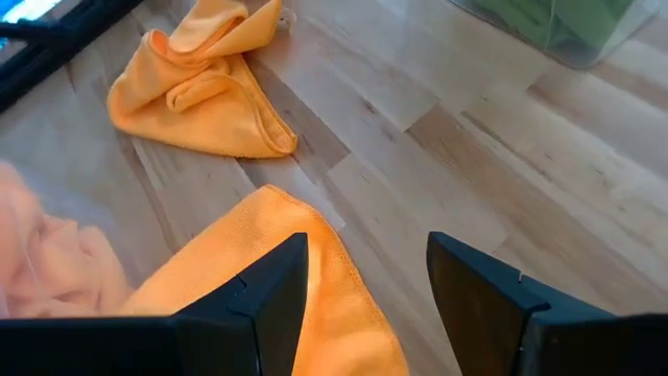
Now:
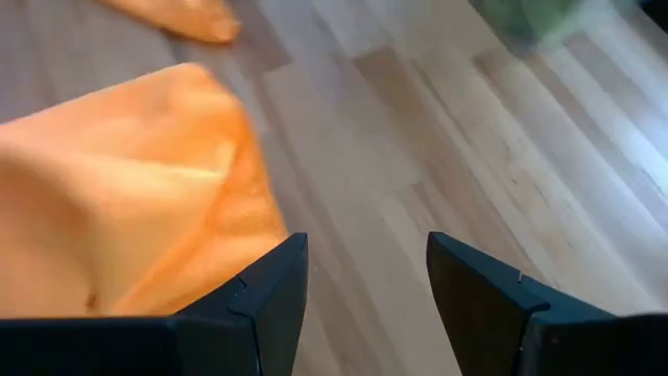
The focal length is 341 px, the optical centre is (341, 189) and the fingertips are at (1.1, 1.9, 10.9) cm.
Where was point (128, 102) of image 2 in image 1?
[227, 235]
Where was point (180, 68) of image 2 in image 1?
[259, 194]
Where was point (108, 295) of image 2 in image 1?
out of view
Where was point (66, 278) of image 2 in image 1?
out of view
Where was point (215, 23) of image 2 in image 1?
[277, 140]
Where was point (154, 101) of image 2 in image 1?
[246, 229]
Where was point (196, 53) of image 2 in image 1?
[268, 171]
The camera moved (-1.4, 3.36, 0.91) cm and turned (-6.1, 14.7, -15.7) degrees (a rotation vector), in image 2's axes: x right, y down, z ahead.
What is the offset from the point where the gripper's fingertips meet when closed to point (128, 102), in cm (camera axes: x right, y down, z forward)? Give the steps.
Match in image 1: (227, 235)
Lens distortion: small
Without the rotation = (227, 235) rotated by (6.1, -14.7, 15.7) degrees = (115, 153)
Shift in y = 153 - 102 = 51 px
Pixels from centre = 153 - 189 = -36 px
Depth = (focal length · move down - pixels from centre · move ahead) / shift = (341 · 3.36 - (-36) · 0.91) / 51 = (1145.76 - (-32.76)) / 51 = 1178.52 / 51 = 23.1 cm
Right of the camera ≈ -14.6 cm
Down from the camera ≈ -6.0 cm
From the fingertips = (right, down, depth) - fingertips = (-14.6, -6.0, 23.1) - (1.1, 1.9, 10.9) = (-15.7, -7.9, 12.2) cm
Is that point where the fingertips would close? no
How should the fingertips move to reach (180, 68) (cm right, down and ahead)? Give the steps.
Match in image 1: (259, 194)
Lens distortion: small
Without the rotation = (259, 194) rotated by (6.1, -14.7, 15.7) degrees = (165, 119)
Shift in y = 119 - 68 = 51 px
Pixels from centre = 119 - 189 = -70 px
Depth = (focal length · move down - pixels from centre · move ahead) / shift = (341 · 3.36 - (-70) · 0.91) / 51 = (1145.76 - (-63.7)) / 51 = 1209.46 / 51 = 23.7 cm
Right of the camera = (x - centre x) · depth / focal length = (180 - 341) · 23.7 / 341 = -11.2 cm
Down from the camera = (y - centre y) · depth / focal length = (68 - 189) · 23.7 / 341 = -8.4 cm
From the fingertips = (right, down, depth) - fingertips = (-11.2, -8.4, 23.7) - (1.1, 1.9, 10.9) = (-12.3, -10.3, 12.8) cm
Is that point where the fingertips would close? no
